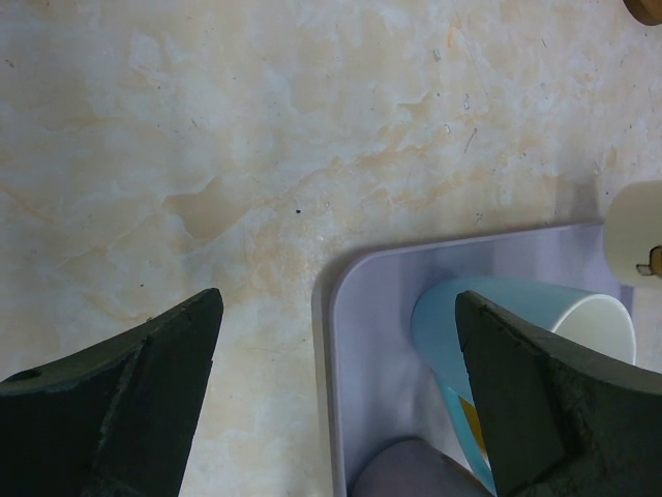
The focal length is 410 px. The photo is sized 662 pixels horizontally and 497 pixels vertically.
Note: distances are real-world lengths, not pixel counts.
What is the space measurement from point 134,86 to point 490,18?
9.32 inches

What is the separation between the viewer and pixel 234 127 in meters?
0.211

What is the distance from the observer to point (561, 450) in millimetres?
78

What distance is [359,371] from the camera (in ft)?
0.850

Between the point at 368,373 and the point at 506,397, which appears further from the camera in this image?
the point at 368,373

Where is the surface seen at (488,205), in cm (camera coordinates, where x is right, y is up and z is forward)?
(11.2, 3.2, 29.6)

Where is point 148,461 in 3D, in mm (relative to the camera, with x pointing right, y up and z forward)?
(-45, -50, 95)

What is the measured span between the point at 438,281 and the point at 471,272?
31 millimetres

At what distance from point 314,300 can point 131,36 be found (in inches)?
6.45

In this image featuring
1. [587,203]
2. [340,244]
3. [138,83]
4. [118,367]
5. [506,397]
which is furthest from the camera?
[587,203]

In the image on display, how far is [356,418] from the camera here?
0.857 ft

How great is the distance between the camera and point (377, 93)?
0.246 metres

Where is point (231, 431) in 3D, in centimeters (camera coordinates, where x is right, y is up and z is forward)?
(-6.0, -10.3, 22.8)

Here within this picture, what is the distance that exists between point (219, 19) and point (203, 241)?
0.371 feet

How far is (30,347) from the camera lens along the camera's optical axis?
0.597ft

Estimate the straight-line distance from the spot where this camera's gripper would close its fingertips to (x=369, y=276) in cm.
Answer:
10.7

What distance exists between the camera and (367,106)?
24.4 centimetres

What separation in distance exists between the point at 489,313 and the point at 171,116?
0.562 ft

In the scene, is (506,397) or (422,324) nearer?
(506,397)

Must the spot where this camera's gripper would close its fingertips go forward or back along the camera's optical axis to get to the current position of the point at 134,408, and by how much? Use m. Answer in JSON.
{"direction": "back", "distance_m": 0.061}

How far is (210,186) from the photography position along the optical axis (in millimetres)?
209

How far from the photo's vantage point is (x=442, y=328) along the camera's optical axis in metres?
0.243

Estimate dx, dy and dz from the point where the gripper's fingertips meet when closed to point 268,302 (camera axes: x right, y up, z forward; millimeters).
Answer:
(-40, -11, 81)

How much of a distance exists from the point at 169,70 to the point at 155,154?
0.041m

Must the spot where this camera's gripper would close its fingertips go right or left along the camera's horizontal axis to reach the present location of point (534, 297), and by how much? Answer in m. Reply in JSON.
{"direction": "right", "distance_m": 0.100}

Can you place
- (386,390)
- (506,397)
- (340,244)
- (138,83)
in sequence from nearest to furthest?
1. (506,397)
2. (138,83)
3. (340,244)
4. (386,390)

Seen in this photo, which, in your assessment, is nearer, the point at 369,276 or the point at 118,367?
the point at 118,367
